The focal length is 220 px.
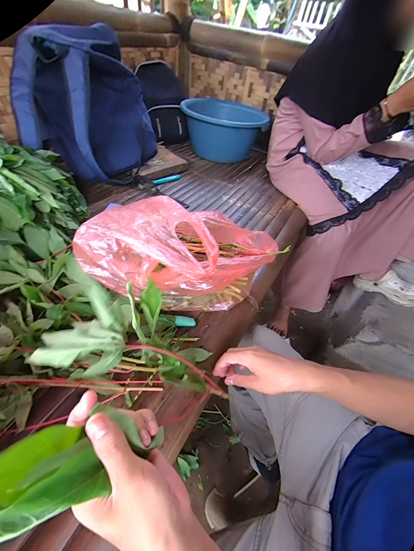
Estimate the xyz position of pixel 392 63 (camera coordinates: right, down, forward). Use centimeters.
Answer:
(49.1, -56.3, 58.4)

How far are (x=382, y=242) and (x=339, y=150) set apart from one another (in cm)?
39.0

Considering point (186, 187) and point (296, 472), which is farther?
point (186, 187)

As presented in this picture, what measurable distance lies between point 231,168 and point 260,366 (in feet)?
2.898

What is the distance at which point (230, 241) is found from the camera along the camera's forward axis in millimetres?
474

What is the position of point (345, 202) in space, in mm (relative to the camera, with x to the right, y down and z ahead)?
(462, -243, 738)

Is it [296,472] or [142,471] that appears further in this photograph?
[296,472]

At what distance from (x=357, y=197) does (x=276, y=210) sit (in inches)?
10.18

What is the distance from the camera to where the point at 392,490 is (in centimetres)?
27.3

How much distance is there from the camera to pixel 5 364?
35.6cm

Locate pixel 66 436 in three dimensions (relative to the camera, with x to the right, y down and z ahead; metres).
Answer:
(-0.111, 0.127, 0.173)

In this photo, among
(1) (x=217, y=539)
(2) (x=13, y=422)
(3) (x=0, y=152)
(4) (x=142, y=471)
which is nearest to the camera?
(4) (x=142, y=471)

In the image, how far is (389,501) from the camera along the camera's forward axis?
266 mm

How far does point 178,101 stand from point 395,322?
1.250 meters

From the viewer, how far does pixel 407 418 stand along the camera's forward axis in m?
0.311

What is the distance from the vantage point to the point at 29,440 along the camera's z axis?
157mm

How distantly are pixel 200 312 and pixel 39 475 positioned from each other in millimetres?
348

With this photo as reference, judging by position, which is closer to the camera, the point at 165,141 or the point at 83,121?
the point at 83,121

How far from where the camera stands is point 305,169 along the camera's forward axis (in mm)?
776

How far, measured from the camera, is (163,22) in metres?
0.905

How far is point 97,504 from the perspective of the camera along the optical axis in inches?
6.46

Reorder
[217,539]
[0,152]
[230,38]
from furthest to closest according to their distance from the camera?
[230,38] → [0,152] → [217,539]

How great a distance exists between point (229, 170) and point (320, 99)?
0.386 meters
